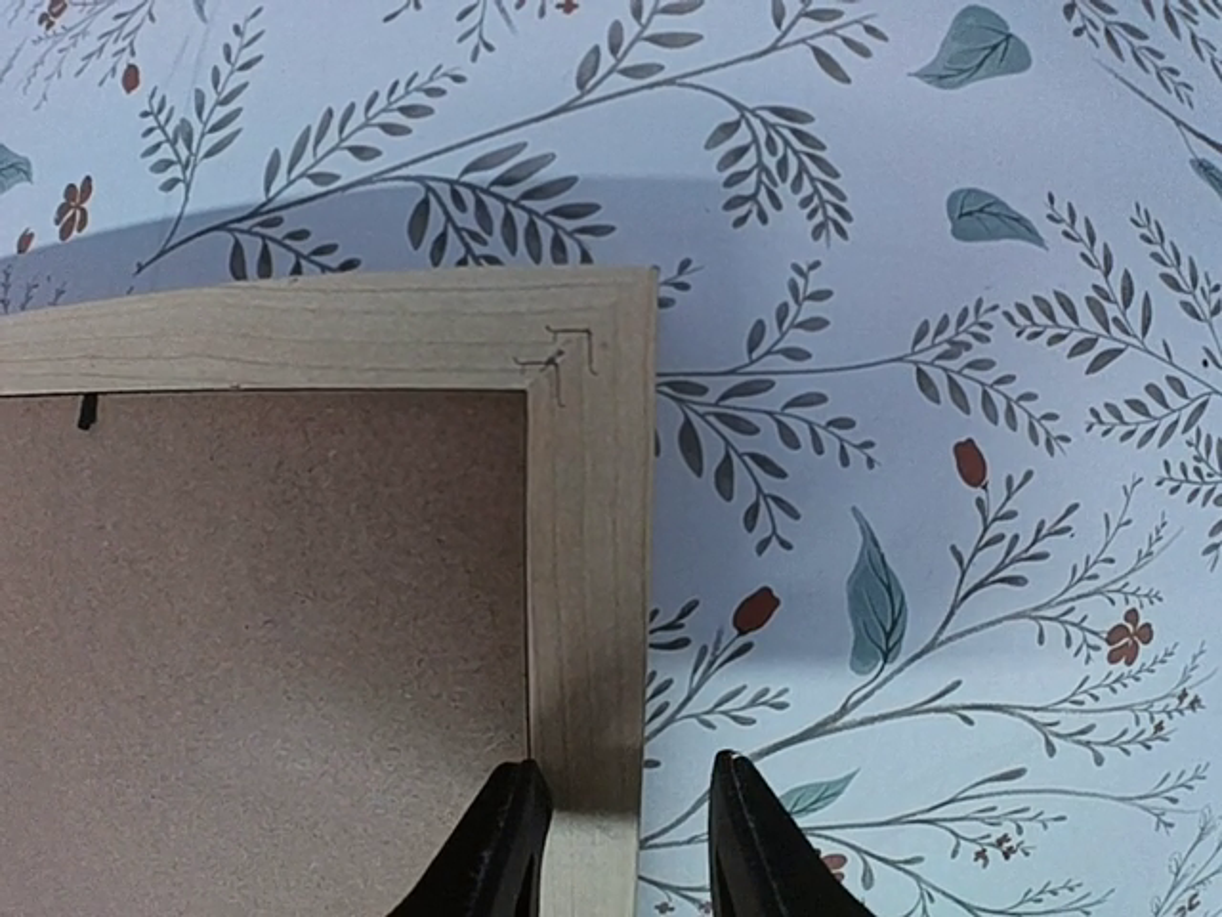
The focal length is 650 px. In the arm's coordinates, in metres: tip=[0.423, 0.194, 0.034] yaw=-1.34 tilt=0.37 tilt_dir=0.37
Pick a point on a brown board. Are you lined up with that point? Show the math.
Brown board: at (264, 591)
Going straight down, the gripper lands at: (623, 782)
Error right in the image ~ -0.069 m
Error up in the image ~ 0.026 m
Image right, in the arm's axes = (cos(yaw), sin(yaw)) = (cos(-1.34), sin(-1.34)) = (0.229, -0.973)
Image up, in the arm's axes = (-sin(yaw), cos(yaw)) = (0.973, 0.229)
Move = error right * image right + error up * image up = -0.069 * (0.229, -0.973) + 0.026 * (0.973, 0.229) = (0.009, 0.073) m
New position = tip + move = (0.423, 0.194) + (0.009, 0.073) = (0.432, 0.267) m
Length of the move = sqrt(0.009**2 + 0.073**2) = 0.074 m
Lined up (within 0.02 m)? 0.074 >= 0.02, so no
